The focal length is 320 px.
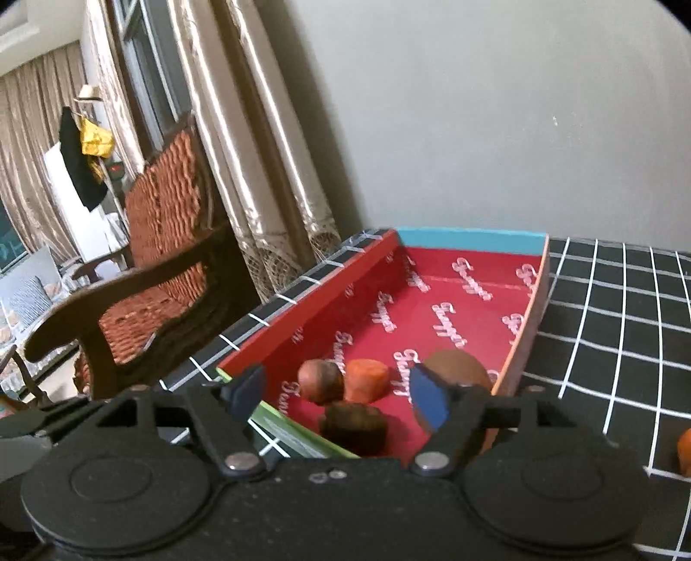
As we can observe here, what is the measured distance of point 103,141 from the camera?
164.7 centimetres

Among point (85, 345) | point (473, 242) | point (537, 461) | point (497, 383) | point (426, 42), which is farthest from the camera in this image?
point (85, 345)

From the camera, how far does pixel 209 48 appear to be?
434 mm

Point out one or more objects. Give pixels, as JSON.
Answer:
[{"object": "red box", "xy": [529, 332]}]

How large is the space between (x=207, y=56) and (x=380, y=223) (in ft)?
1.561

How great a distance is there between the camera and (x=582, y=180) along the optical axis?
0.303 m

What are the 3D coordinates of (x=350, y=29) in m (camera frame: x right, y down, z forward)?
(0.024, -0.445, 0.401)

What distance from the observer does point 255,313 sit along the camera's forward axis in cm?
40.1

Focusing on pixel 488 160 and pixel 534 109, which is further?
pixel 488 160

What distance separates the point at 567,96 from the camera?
0.848ft

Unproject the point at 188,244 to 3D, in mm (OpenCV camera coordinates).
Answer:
(-328, -110, 652)

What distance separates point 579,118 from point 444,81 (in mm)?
198

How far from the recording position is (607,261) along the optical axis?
0.848 feet

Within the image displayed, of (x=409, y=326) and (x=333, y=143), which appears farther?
(x=333, y=143)

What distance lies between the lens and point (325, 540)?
0.038 m

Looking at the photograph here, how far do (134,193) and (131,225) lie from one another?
0.379 m

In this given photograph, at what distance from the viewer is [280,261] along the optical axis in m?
0.618

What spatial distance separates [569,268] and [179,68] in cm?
161.2
